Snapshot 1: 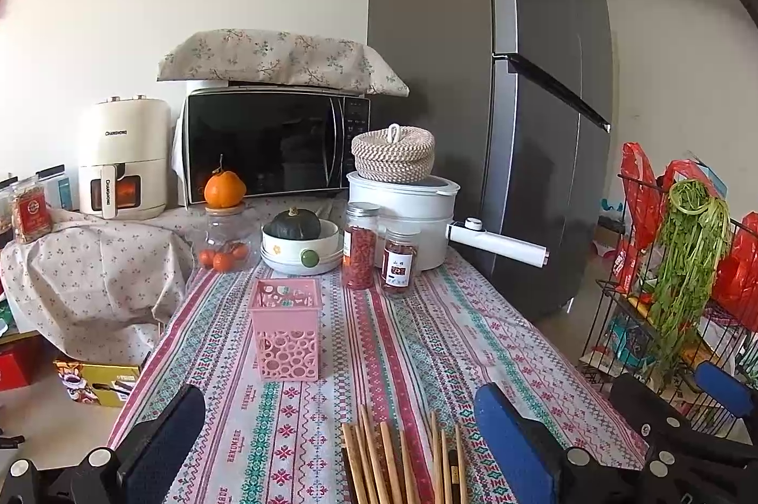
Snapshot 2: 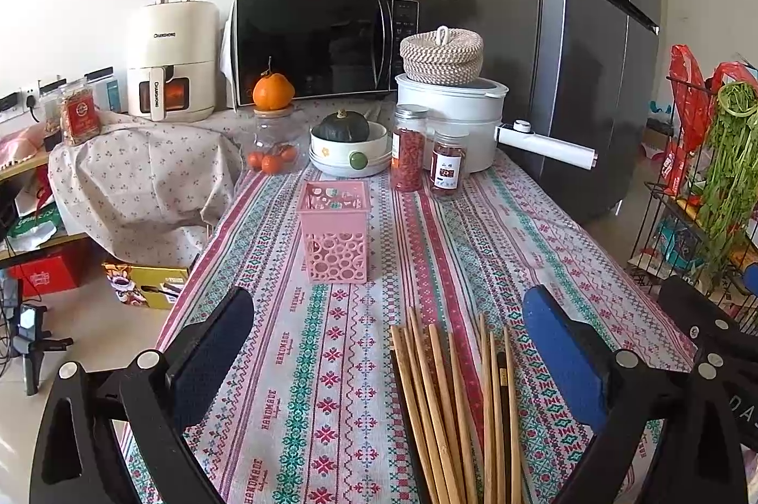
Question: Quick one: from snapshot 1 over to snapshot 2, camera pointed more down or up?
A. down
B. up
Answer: A

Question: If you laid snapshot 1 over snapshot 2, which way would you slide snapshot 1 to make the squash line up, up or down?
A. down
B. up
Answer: B

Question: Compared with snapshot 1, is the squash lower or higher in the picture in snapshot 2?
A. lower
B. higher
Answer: B

